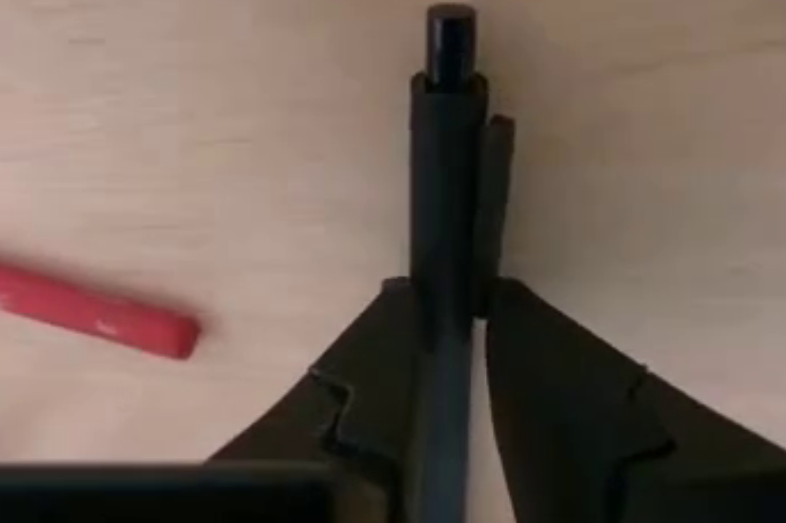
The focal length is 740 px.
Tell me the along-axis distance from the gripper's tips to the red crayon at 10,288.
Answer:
Roughly 3.1cm ahead of the tips.
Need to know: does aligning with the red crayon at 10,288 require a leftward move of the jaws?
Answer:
yes
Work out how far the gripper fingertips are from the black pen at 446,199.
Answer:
Roughly 2.0cm.
